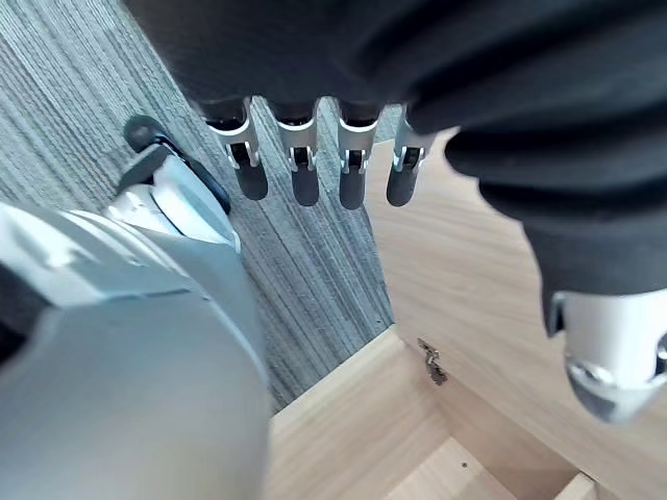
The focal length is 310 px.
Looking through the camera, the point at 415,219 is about 49.8 cm away.
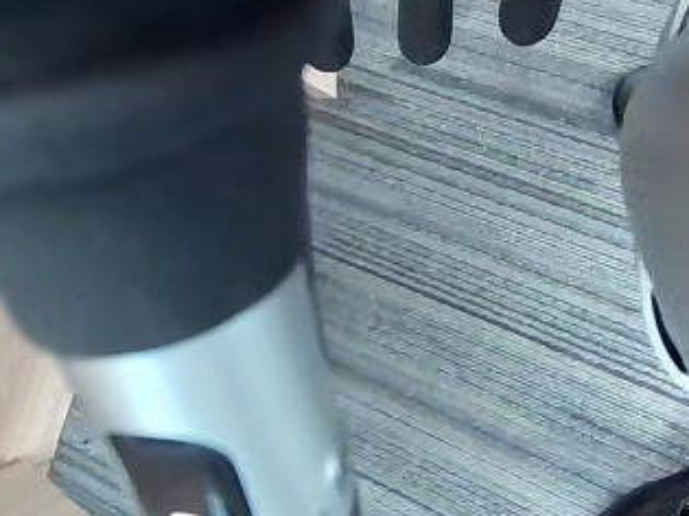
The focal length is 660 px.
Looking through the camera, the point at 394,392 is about 62.2 cm away.
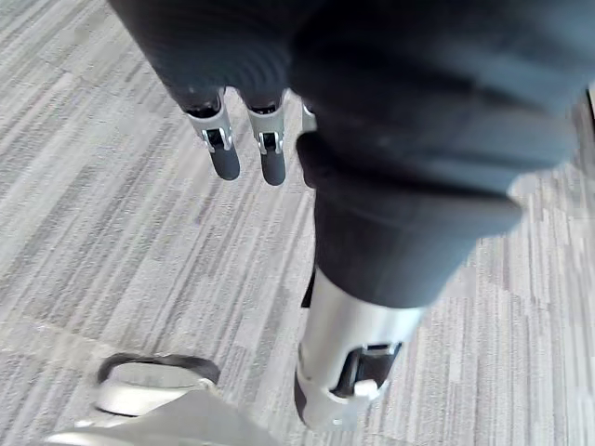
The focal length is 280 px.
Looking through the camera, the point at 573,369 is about 94.5 cm away.
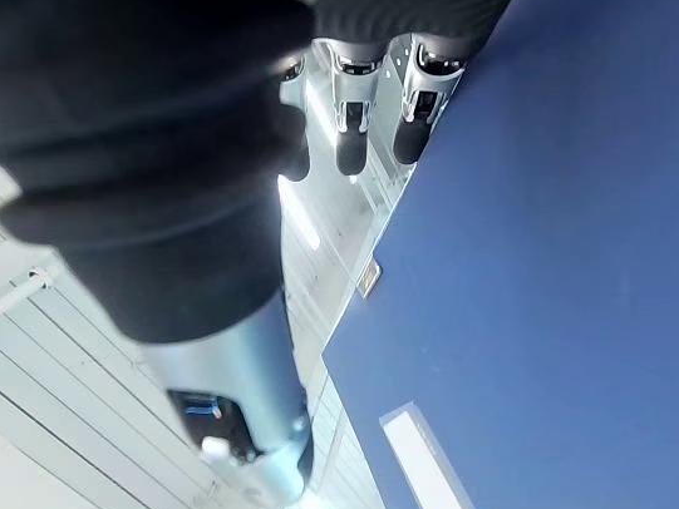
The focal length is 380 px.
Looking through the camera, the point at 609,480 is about 7.1 cm away.
